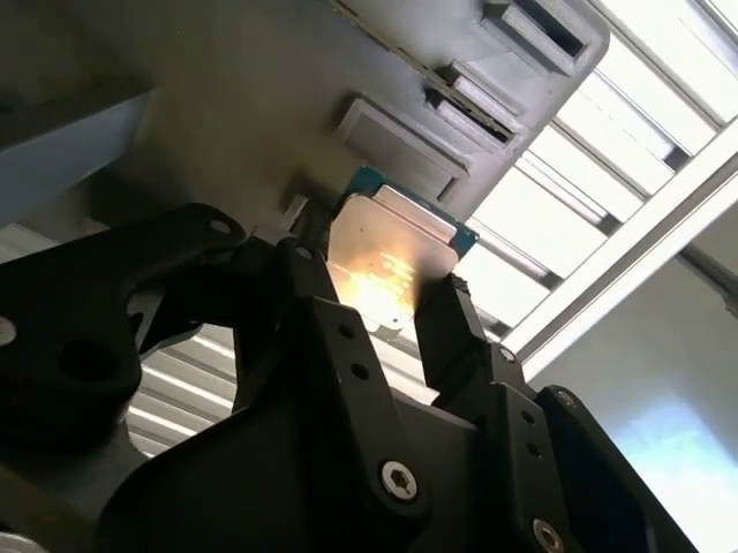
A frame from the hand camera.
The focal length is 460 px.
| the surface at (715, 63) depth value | 188 millimetres. |
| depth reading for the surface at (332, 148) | 196 millimetres. |
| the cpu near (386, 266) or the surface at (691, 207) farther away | The surface at (691, 207). |
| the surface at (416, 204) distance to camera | 137 millimetres. |
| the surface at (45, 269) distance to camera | 71 millimetres. |
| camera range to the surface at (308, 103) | 187 millimetres. |
